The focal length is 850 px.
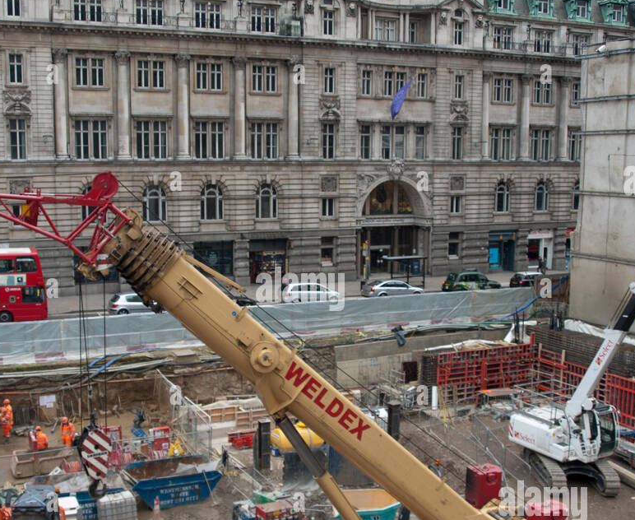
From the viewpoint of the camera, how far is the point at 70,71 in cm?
4638

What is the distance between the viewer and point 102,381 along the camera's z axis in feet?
99.3

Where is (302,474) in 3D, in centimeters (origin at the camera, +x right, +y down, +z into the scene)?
(-42, 588, 2310)

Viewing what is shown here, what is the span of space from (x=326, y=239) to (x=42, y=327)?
82.8 ft

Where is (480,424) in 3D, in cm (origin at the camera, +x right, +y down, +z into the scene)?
(549, 552, 2850)

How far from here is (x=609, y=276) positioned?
35.3 metres

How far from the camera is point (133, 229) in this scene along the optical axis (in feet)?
43.7

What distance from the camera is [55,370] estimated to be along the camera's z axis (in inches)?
1186

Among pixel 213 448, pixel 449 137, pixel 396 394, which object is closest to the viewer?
pixel 213 448

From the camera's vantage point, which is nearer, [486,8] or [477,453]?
[477,453]

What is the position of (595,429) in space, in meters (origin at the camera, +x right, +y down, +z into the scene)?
(7.56, 4.63, 23.16)

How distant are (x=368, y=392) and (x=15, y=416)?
12.5 metres

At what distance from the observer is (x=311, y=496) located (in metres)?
22.0

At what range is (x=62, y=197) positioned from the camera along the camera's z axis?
13.1 meters

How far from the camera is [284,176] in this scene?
51590 millimetres

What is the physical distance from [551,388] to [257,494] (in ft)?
50.2

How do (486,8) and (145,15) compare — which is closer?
(145,15)

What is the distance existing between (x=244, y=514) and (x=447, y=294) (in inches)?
808

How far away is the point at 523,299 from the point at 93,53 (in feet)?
85.6

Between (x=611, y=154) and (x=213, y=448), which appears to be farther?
(x=611, y=154)

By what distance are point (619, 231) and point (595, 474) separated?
46.4ft

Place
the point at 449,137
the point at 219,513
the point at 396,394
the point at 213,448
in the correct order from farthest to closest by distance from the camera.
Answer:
1. the point at 449,137
2. the point at 396,394
3. the point at 213,448
4. the point at 219,513

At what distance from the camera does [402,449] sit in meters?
14.5
